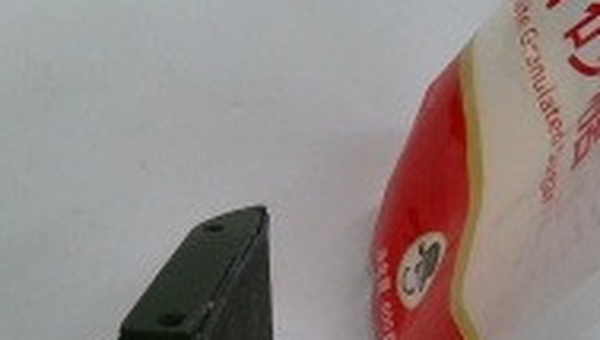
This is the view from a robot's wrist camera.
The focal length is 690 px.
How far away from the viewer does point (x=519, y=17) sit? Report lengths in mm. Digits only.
179

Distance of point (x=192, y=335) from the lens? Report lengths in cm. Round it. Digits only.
7

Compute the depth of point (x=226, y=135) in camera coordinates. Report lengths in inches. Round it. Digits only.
10

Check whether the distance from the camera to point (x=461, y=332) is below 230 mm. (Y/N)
Y

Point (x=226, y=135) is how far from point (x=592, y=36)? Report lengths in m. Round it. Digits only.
0.13

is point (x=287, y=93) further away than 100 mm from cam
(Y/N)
Y

